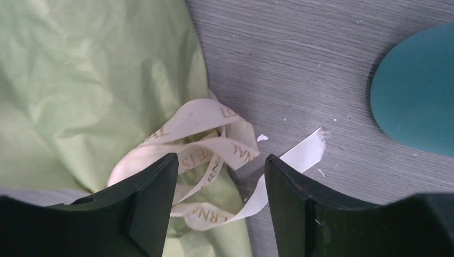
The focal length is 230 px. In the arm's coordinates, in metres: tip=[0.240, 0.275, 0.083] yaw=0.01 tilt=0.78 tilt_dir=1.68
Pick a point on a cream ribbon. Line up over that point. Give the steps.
Cream ribbon: at (214, 147)
Going straight down, the gripper lands at: (223, 152)
Error right in the picture ~ -0.006 m
Error up in the picture ~ 0.004 m
Picture right, in the arm's axes = (cos(yaw), sin(yaw)) = (cos(0.01), sin(0.01)) = (1.000, 0.010)
Picture up, in the arm's axes = (-sin(yaw), cos(yaw)) = (-0.010, 1.000)
Move = error right * picture right + error up * picture up = -0.006 * (1.000, 0.010) + 0.004 * (-0.010, 1.000) = (-0.006, 0.004) m
Target = tip + move = (0.240, 0.275) + (-0.006, 0.004) = (0.234, 0.279) m
Distance to move = sqrt((-0.006)**2 + 0.004**2) = 0.007 m
Lined up to begin with (within 0.02 m)? 0.007 < 0.02, so yes
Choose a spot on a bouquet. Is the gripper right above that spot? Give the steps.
Bouquet: at (81, 80)
Going straight down, the gripper lands at: (223, 152)
Error right in the picture ~ -0.080 m
Error up in the picture ~ 0.050 m
Picture right, in the arm's axes = (cos(yaw), sin(yaw)) = (cos(0.01), sin(0.01)) = (1.000, 0.010)
Picture up, in the arm's axes = (-sin(yaw), cos(yaw)) = (-0.010, 1.000)
Move = error right * picture right + error up * picture up = -0.080 * (1.000, 0.010) + 0.050 * (-0.010, 1.000) = (-0.081, 0.049) m
Target = tip + move = (0.240, 0.275) + (-0.081, 0.049) = (0.159, 0.324) m
Distance to move = sqrt((-0.081)**2 + 0.049**2) = 0.095 m
Lined up (within 0.02 m)? 0.095 >= 0.02, so no
